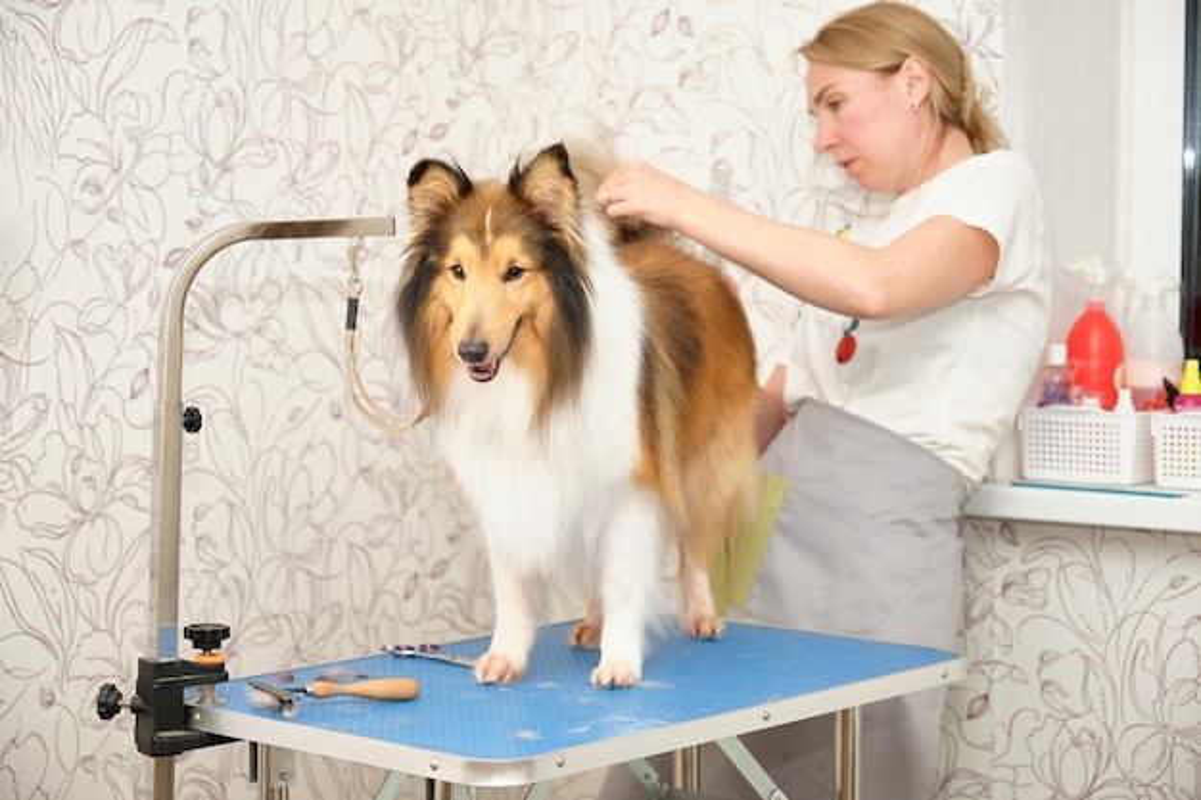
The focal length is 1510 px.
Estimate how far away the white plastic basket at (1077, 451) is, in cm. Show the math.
Edge pixels: (1020, 443), (1153, 450)
True size across the line of sight ≈ 22.7 cm
Size in the image = √((1153 - 1020)² + (450 - 443)²) = 133 px
Distance = focal length × true size / size in the image = 1510 × 22.7 / 133 = 257.7 cm
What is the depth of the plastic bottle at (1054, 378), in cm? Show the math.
Edge pixels: (1053, 343), (1055, 405)
True size across the line of sight ≈ 10.9 cm
Size in the image = √((1055 - 1053)² + (405 - 343)²) = 62 px
Distance = focal length × true size / size in the image = 1510 × 10.9 / 62 = 265.5 cm
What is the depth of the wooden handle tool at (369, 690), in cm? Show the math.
Edge pixels: (304, 689), (420, 689)
True size across the line of sight ≈ 13.5 cm
Size in the image = 420 - 304 = 116 px
Distance = focal length × true size / size in the image = 1510 × 13.5 / 116 = 175.7 cm
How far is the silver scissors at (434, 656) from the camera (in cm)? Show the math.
Edge pixels: (382, 647), (475, 661)
True size across the line of sight ≈ 12.7 cm
Size in the image = √((475 - 382)² + (661 - 647)²) = 94 px
Distance = focal length × true size / size in the image = 1510 × 12.7 / 94 = 204.0 cm
